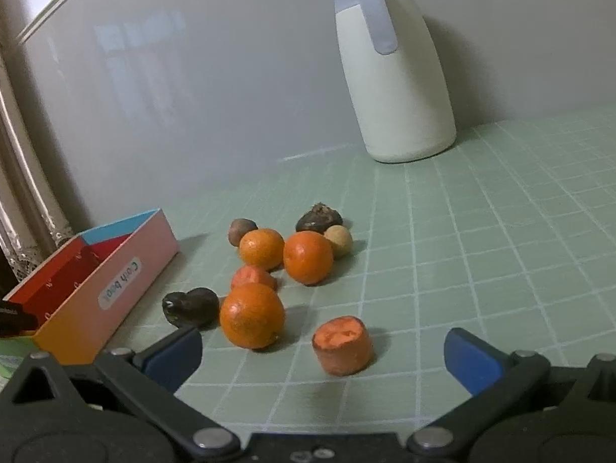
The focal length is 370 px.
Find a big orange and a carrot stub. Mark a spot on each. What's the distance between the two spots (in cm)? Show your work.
Big orange: at (251, 314), depth ≈ 21.2 cm
Carrot stub: at (343, 345), depth ≈ 18.2 cm
Offset across the image ≈ 5.3 cm
Depth offset = 21.2 - 18.2 = 3.0 cm
Straight-line distance = sqrt(offset across the image^2 + depth offset^2) = sqrt(5.3^2 + 3.0^2) = 6.1 cm
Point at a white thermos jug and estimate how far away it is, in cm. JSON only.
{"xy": [393, 71], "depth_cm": 40.1}
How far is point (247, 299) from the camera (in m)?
0.22
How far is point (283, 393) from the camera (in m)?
0.19
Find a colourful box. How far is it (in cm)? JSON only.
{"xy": [81, 294], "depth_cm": 27.3}
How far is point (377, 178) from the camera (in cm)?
44.9
